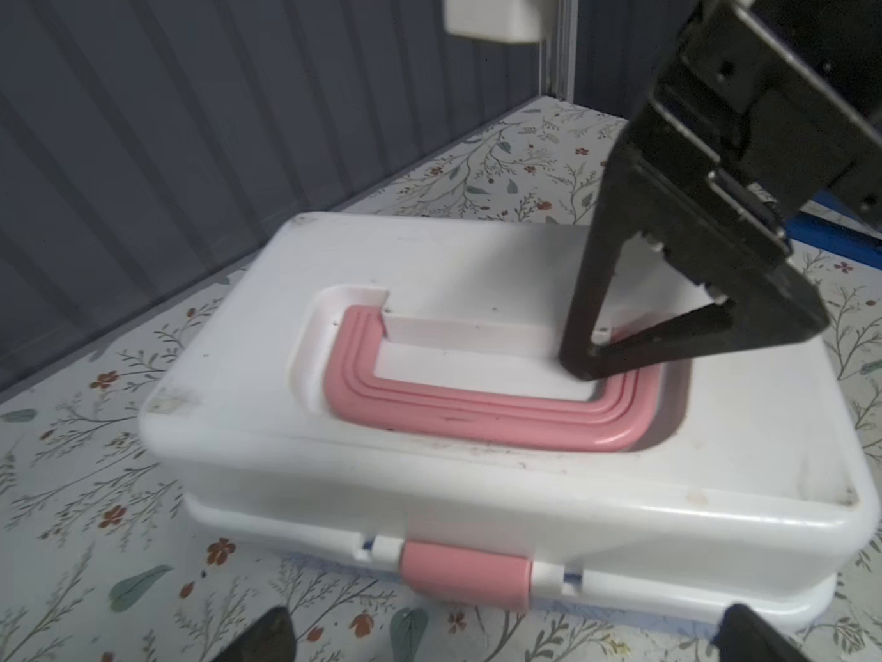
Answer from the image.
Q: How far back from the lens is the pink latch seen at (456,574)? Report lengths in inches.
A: approximately 6.3in
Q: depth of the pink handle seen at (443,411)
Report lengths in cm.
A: approximately 15.0cm
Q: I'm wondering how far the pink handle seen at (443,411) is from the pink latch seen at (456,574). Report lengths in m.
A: approximately 0.058m
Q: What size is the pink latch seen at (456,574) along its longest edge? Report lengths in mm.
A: approximately 50mm
